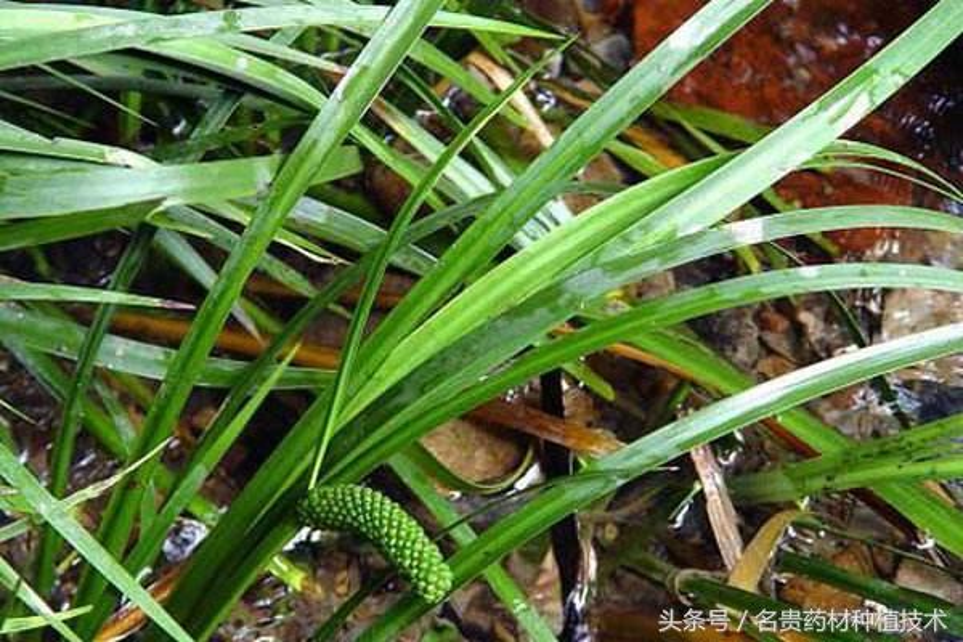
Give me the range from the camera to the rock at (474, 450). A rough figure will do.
Close to 810 millimetres.
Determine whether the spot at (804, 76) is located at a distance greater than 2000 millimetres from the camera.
no
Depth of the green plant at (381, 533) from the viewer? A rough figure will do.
The green plant at (381, 533) sits about 575 millimetres away.
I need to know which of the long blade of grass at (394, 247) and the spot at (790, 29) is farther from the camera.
I'd go with the spot at (790, 29).
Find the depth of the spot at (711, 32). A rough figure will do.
Approximately 588 millimetres.
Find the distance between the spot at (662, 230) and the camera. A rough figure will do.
It's roughly 613 millimetres from the lens.
